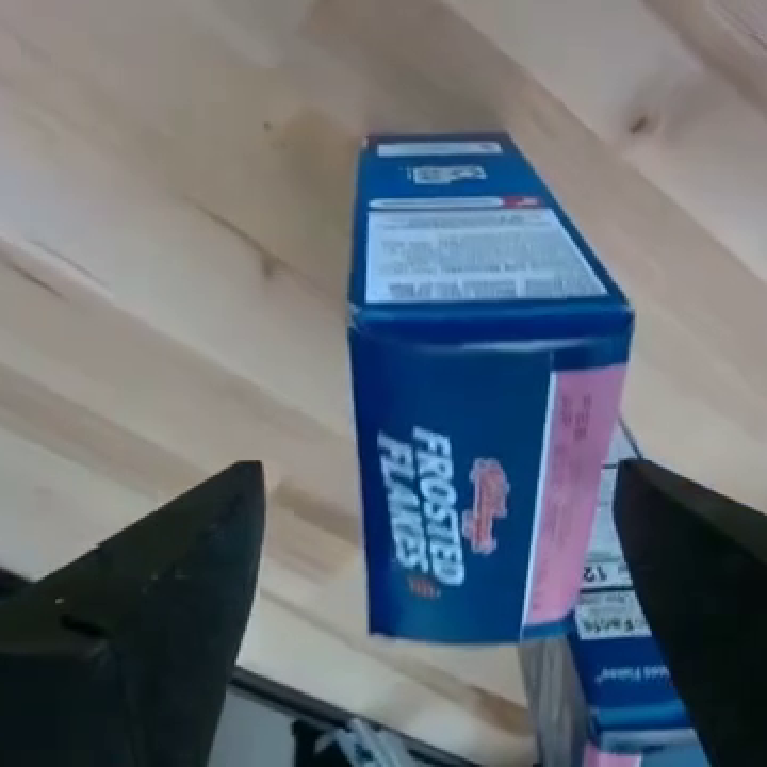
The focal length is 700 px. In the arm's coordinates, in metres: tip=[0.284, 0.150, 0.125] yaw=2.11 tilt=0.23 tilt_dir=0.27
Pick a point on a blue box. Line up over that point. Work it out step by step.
Blue box: pixel (484, 395)
Spot straight below the gripper: (459, 478)
Offset right in the image ≈ 0.003 m
Offset up in the image ≈ 0.016 m
Image right, in the arm's axes = (cos(yaw), sin(yaw)) = (cos(2.11), sin(2.11)) = (-0.513, 0.858)
Image up, in the arm's axes = (-sin(yaw), cos(yaw)) = (-0.858, -0.513)
Move = offset right × image right + offset up × image up = 0.003 × (-0.513, 0.858) + 0.016 × (-0.858, -0.513) = (-0.015, -0.006) m
Target = tip + move = (0.284, 0.150) + (-0.015, -0.006) = (0.269, 0.144) m
Length of the move = √((-0.015)² + (-0.006)²) = 0.016 m
Lined up to begin with (within 0.02 m)? 0.016 < 0.02, so yes
